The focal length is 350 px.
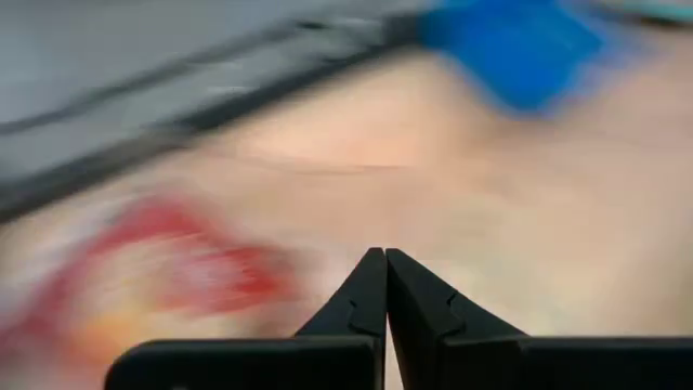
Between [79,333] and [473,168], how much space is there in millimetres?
322

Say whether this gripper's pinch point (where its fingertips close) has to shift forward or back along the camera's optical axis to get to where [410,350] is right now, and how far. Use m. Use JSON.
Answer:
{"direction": "back", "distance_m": 0.034}

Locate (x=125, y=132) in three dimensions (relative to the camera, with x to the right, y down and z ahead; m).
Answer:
(-0.199, -0.058, 0.308)

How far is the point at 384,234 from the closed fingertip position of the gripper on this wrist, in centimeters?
17.2

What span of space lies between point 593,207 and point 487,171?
0.10 metres

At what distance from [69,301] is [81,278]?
0.053 ft

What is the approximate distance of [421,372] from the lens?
6.9 centimetres

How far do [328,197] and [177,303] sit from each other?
0.14m

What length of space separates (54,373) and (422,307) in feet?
0.85

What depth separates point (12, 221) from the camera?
0.27 m

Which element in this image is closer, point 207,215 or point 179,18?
point 207,215

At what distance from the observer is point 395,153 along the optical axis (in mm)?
317

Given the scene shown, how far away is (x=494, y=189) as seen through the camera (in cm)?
30.6

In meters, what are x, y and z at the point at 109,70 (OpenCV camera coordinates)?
(-0.247, -0.131, 0.357)

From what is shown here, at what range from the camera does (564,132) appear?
340mm

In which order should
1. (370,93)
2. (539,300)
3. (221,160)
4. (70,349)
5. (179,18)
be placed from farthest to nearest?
(179,18) > (370,93) > (221,160) > (539,300) > (70,349)

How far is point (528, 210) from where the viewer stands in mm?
298

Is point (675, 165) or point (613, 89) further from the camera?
point (613, 89)

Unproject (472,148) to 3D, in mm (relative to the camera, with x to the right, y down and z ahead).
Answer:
(114, -46, 324)

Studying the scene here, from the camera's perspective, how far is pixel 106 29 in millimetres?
383

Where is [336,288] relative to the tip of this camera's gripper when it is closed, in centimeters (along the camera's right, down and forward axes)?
(-2.0, 4.7, 14.7)

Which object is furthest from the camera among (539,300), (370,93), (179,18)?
(179,18)

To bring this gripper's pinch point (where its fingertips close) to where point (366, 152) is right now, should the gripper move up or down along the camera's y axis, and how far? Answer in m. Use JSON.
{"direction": "up", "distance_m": 0.060}

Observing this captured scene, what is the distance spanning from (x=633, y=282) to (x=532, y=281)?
0.272 feet

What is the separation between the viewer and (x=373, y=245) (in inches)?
10.82

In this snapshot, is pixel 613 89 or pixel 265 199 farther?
pixel 613 89

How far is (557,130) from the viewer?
0.34 meters
